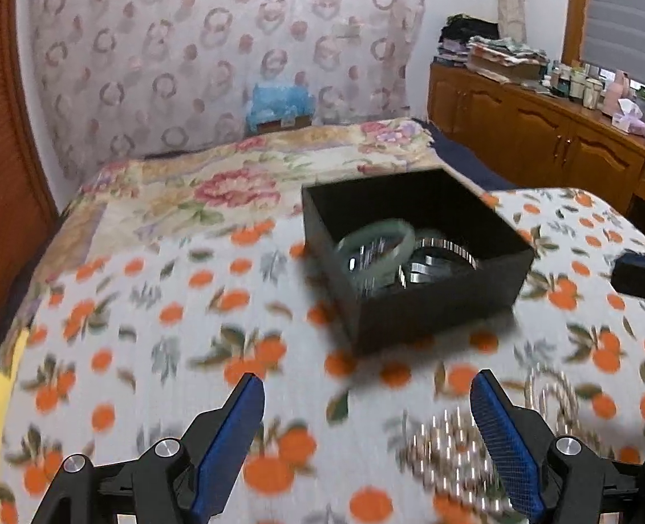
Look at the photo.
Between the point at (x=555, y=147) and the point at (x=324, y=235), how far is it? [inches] Straight line: 59.3 in.
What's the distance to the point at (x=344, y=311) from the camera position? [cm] 21.8 cm or so.
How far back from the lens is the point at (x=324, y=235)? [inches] It's about 8.8 in away.
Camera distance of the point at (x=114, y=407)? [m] Its depth is about 0.189 m.
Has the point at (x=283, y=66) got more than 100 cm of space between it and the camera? yes
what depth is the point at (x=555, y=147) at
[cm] Around 123.4 cm.
